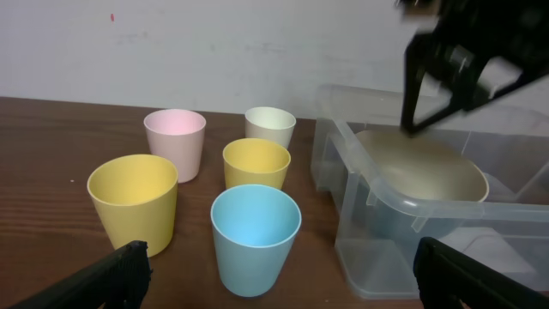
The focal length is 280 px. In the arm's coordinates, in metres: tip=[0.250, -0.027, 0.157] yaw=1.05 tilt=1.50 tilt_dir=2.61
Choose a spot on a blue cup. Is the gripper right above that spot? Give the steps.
Blue cup: pixel (256, 214)
Spot straight below the gripper: below the image
Gap right in the image ≈ -0.001 m
Gap up in the image ≈ 0.145 m
Image right, in the arm's axes = (cos(yaw), sin(yaw)) = (cos(1.05), sin(1.05)) = (0.498, 0.867)
Image up, in the arm's axes = (-sin(yaw), cos(yaw)) = (-0.867, 0.498)
Move = gap right × image right + gap up × image up = -0.001 × (0.498, 0.867) + 0.145 × (-0.867, 0.498) = (-0.126, 0.071) m
New position = tip + move = (0.250, -0.027) + (-0.126, 0.071) = (0.124, 0.044) m
Distance to move = √((-0.126)² + 0.071²) = 0.145 m
Lined up (within 0.02 m)? 0.145 ≥ 0.02, so no
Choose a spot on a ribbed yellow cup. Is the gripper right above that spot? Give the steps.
Ribbed yellow cup: pixel (132, 184)
Spot straight below the gripper: below the image
Gap right in the image ≈ -0.133 m
Gap up in the image ≈ 0.172 m
Image right, in the arm's axes = (cos(yaw), sin(yaw)) = (cos(1.05), sin(1.05)) = (0.498, 0.867)
Image up, in the arm's axes = (-sin(yaw), cos(yaw)) = (-0.867, 0.498)
Move = gap right × image right + gap up × image up = -0.133 × (0.498, 0.867) + 0.172 × (-0.867, 0.498) = (-0.215, -0.030) m
New position = tip + move = (0.250, -0.027) + (-0.215, -0.030) = (0.035, -0.057) m
Distance to move = √((-0.215)² + (-0.030)²) = 0.217 m
Lined up (within 0.02 m)? 0.217 ≥ 0.02, so no
